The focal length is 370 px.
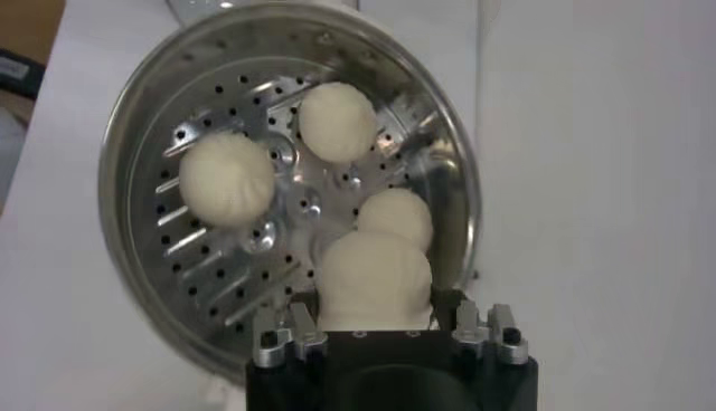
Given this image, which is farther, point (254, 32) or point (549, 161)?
point (549, 161)

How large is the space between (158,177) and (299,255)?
0.435ft

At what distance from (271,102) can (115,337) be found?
29.9cm

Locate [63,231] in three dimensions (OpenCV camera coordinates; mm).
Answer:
(-314, 20, 385)

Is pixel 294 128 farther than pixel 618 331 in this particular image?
No

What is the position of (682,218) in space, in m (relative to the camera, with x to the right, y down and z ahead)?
(0.422, 0.008, 0.478)

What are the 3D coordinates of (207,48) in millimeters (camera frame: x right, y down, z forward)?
(-120, -129, 287)

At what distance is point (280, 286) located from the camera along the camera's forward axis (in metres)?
0.320

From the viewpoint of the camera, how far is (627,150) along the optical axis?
495 mm

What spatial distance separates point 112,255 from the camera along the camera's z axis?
8.45 inches

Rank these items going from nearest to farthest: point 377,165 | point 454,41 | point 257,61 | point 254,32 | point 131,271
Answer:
point 131,271
point 254,32
point 257,61
point 377,165
point 454,41

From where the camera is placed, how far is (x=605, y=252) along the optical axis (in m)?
0.485

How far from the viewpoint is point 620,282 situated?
0.479 m

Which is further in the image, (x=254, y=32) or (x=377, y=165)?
(x=377, y=165)

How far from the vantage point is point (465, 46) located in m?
0.673

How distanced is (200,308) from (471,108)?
55.2 centimetres

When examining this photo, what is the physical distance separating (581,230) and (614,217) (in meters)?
0.046

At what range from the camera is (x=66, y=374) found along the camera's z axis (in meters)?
0.367

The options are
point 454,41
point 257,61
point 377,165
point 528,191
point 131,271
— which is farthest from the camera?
point 454,41

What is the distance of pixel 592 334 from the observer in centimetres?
47.6

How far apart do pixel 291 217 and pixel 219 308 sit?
97 millimetres

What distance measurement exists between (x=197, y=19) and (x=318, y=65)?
12.9cm

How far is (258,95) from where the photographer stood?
343 millimetres
